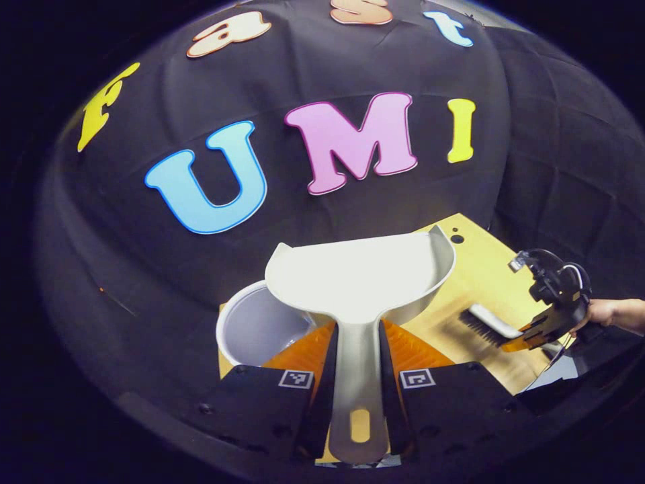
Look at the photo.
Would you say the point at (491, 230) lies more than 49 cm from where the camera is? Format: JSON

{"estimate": true}

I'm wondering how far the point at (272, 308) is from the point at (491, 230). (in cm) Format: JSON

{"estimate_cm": 118.0}

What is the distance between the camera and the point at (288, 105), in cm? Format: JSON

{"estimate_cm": 43.5}

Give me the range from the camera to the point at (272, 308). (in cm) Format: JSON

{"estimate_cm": 50.0}

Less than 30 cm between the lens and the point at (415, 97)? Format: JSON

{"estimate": false}

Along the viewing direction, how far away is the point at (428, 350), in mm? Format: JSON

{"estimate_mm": 88}

